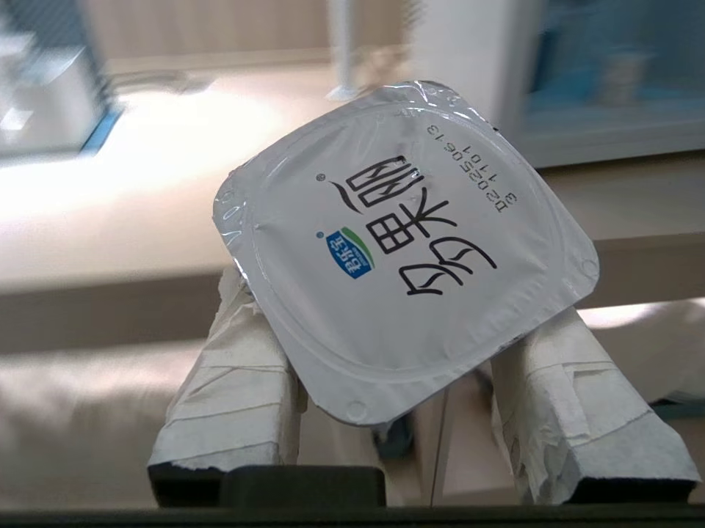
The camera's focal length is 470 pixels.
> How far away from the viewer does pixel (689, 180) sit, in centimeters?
54.4 centimeters.
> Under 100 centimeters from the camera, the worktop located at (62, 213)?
Yes.
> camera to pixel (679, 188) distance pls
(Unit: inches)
20.8 inches.
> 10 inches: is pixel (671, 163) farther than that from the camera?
Yes.
